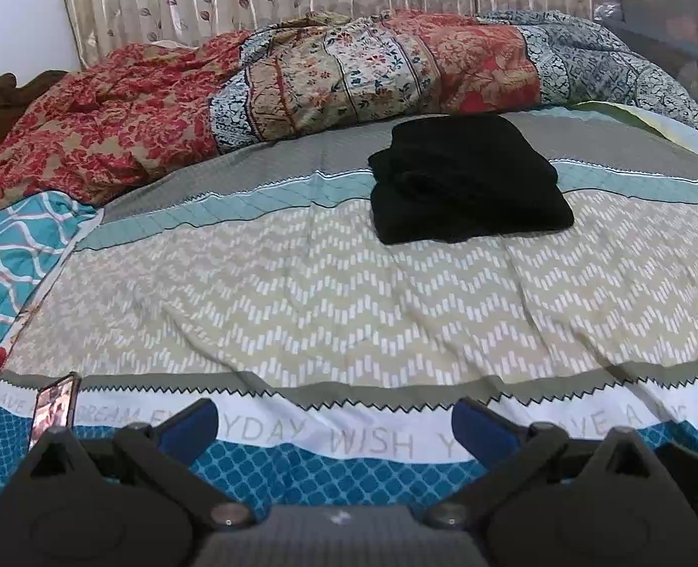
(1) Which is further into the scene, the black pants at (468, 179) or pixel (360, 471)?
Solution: black pants at (468, 179)
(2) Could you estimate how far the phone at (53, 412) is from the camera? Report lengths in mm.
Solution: 283
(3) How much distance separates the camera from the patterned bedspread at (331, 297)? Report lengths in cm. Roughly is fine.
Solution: 35
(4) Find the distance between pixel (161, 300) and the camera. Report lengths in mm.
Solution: 375
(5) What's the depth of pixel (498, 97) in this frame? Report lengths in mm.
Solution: 635
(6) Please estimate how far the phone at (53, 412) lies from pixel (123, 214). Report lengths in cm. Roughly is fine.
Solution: 43
